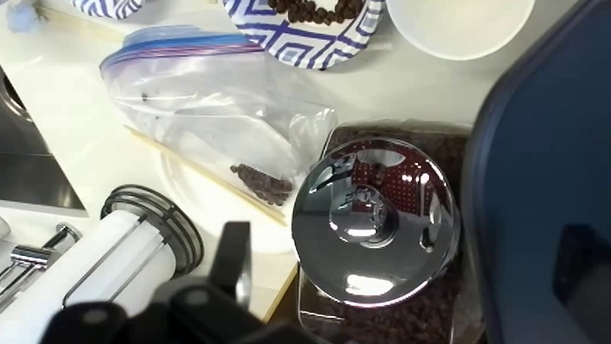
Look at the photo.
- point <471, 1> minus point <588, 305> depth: 26.7 centimetres.
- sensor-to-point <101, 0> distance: 58.5 centimetres.
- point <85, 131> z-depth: 77.2 centimetres.
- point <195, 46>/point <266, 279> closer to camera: Point <195, 46>.
